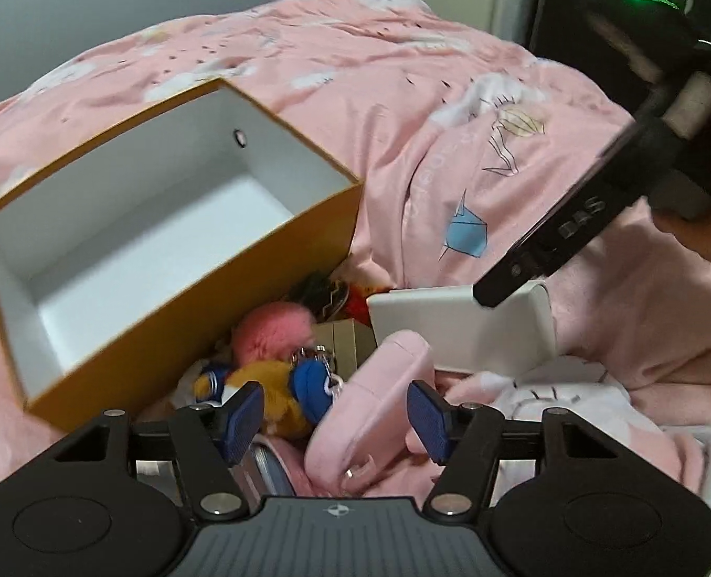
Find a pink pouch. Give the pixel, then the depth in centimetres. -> (373, 407), 23.8 centimetres
